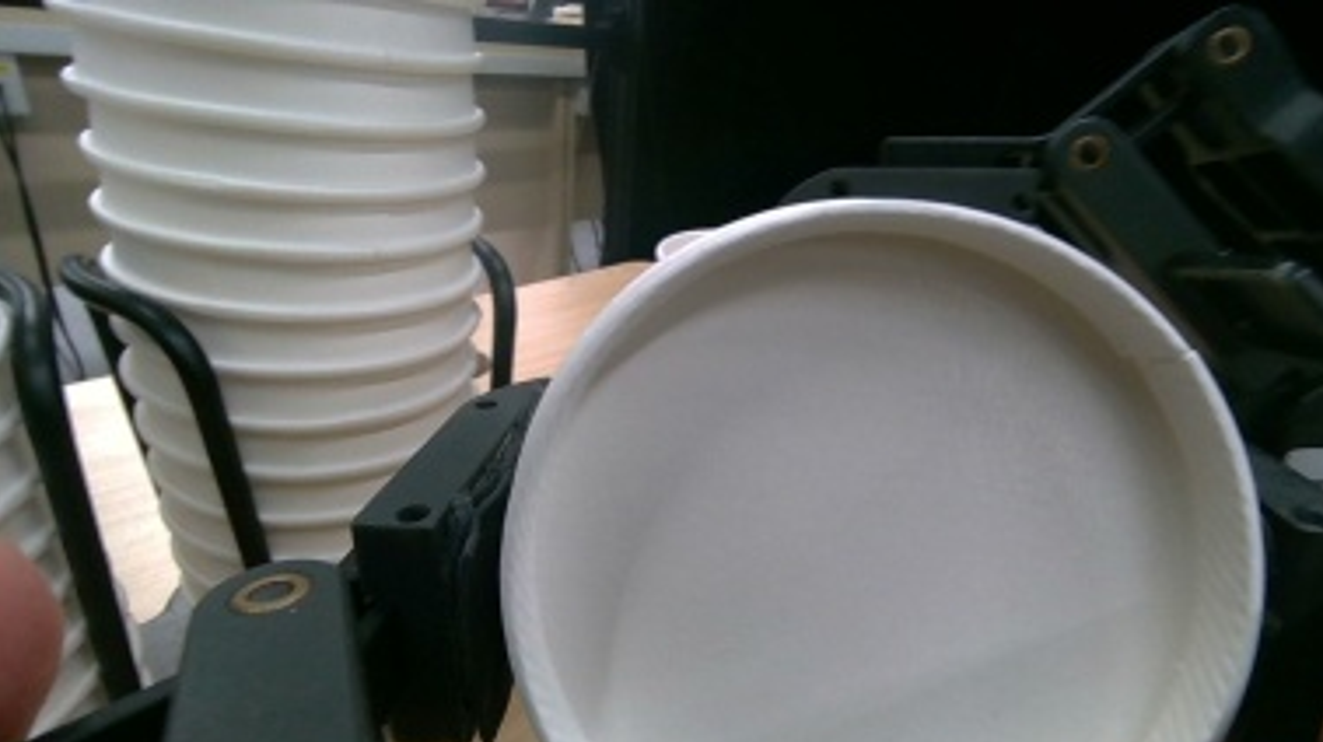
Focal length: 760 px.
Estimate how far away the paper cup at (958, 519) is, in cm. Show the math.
Physical span ≈ 7.4 cm
Edges: (509, 519), (1258, 519)
Span in the image = 1258 − 509 = 749 px
Distance from the camera = focal length × physical span ÷ span in the image = 760 × 7.4 ÷ 749 = 7.5 cm
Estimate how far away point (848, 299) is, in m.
0.08
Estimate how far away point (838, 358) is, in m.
0.08
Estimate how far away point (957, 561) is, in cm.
8.2
